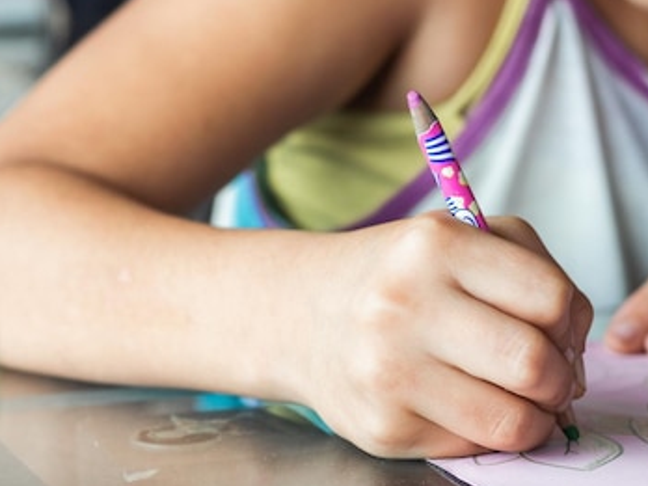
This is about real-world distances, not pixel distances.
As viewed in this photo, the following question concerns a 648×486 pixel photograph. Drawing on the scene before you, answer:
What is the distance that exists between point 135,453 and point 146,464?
0.02 m

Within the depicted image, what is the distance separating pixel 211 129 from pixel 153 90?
0.03 metres

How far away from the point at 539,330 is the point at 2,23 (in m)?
2.03

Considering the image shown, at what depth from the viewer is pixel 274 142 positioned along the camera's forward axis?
0.79 meters

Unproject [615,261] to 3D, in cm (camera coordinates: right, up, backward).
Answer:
(15, -1, -85)

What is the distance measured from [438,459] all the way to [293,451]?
0.05 metres

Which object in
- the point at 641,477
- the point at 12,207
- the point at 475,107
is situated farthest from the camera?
the point at 475,107

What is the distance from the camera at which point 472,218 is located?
54 cm

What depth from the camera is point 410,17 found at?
793mm

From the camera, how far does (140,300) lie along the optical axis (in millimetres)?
630

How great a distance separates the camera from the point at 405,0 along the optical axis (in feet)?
2.56

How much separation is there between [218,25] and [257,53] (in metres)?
0.02

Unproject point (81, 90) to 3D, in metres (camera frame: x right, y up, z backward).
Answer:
(-0.11, 0.07, -0.75)

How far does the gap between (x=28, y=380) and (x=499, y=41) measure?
0.33 m

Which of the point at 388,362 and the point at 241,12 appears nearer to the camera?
the point at 388,362

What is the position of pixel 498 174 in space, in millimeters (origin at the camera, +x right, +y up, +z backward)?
(91, 36, -851)

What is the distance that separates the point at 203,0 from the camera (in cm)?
76

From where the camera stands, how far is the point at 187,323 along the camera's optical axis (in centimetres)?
61

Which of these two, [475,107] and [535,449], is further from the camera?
[475,107]

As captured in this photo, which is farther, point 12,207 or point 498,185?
point 498,185

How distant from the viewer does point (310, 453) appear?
528 millimetres

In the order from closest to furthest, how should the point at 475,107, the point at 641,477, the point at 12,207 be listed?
the point at 641,477 < the point at 12,207 < the point at 475,107

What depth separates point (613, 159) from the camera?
0.89 m
